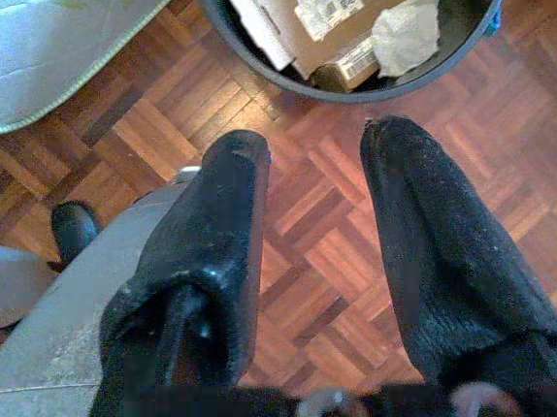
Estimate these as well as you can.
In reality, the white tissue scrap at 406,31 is 7 cm wide.
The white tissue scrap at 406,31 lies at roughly 43 cm from the camera.
